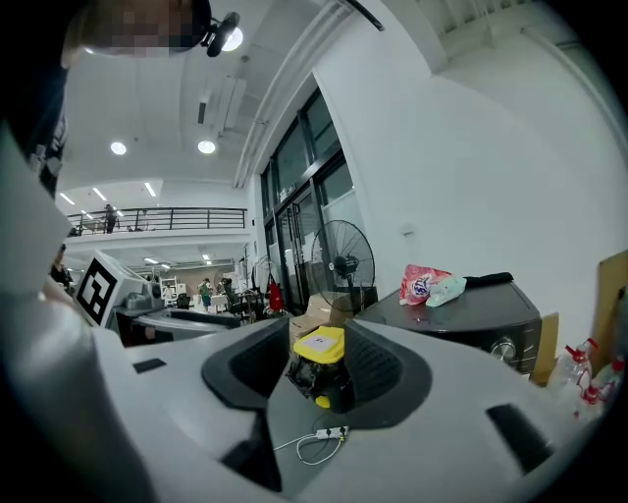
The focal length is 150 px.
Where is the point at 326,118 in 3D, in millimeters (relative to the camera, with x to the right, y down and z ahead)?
(203, -2453, 2296)

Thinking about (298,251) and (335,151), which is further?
(298,251)

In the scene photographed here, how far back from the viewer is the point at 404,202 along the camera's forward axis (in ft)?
3.379

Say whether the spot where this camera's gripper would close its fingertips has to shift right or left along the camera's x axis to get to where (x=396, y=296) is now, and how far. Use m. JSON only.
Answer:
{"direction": "right", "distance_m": 0.430}

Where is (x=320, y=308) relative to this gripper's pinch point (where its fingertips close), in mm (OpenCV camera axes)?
(63, 679, 1547)

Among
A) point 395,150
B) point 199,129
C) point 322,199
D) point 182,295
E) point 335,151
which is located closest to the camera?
point 395,150

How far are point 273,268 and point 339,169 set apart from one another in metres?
2.654

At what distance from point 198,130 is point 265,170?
2.443m

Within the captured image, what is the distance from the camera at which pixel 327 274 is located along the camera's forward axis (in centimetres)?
221.9

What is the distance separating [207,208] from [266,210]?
2086 millimetres

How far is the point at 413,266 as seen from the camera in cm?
60.5

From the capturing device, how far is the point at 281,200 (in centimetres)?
335.5

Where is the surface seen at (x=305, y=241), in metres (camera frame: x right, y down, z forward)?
(-0.187, -0.103, 2.747)

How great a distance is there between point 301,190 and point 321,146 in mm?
905

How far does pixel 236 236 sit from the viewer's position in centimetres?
466.3

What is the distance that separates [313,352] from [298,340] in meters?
0.202

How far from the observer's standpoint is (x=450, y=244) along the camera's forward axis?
0.780m

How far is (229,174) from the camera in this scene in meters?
4.710

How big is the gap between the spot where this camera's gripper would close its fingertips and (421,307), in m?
0.554

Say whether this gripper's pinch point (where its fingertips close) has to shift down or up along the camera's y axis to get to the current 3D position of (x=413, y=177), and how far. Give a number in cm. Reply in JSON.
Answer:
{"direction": "up", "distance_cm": 58.3}

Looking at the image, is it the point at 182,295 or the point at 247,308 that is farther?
the point at 182,295

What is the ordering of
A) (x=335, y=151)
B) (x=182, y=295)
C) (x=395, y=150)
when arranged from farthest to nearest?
(x=182, y=295), (x=335, y=151), (x=395, y=150)

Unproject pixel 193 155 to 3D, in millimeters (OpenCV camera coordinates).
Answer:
(-3809, -2844, 3390)

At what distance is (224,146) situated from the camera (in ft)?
11.783

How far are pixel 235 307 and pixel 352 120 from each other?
154.97 inches

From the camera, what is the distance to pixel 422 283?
0.478m

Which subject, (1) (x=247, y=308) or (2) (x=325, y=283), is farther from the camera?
(1) (x=247, y=308)
